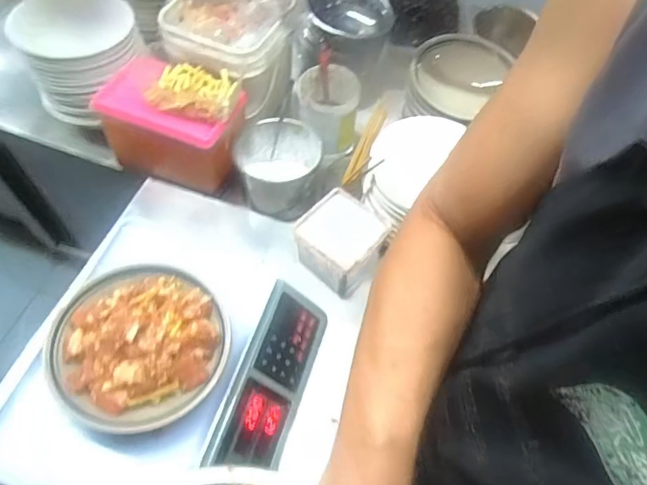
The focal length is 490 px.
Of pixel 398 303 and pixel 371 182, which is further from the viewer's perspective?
pixel 371 182

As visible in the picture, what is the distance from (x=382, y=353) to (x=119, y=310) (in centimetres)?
34.7

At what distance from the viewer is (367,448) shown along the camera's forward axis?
32.7 cm

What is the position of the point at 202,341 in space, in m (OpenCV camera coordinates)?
(-0.137, 0.111, 0.557)

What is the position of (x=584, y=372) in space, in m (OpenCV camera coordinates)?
(0.138, 0.069, 0.256)

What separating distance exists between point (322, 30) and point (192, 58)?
0.890ft

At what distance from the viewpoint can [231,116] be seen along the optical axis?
0.788 meters

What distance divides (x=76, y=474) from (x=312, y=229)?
41.6 cm

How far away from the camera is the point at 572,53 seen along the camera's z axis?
0.824ft

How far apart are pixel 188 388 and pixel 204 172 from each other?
0.398 meters

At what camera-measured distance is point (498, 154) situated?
1.030 ft

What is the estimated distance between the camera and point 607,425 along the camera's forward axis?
9.96 inches

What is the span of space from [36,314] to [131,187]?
24.02 inches

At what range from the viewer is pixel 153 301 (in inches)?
22.51

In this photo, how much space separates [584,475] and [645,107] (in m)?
0.200

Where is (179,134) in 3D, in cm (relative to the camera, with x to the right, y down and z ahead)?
(-22.2, -16.7, 76.4)

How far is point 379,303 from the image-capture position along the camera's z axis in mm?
374

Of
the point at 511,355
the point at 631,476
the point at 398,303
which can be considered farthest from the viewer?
the point at 398,303

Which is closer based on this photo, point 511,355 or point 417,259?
point 511,355

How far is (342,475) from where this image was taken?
0.321 m

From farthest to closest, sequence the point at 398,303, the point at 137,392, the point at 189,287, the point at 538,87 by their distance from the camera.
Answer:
1. the point at 189,287
2. the point at 137,392
3. the point at 398,303
4. the point at 538,87

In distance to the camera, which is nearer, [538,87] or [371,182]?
[538,87]

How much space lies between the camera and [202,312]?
0.571 meters
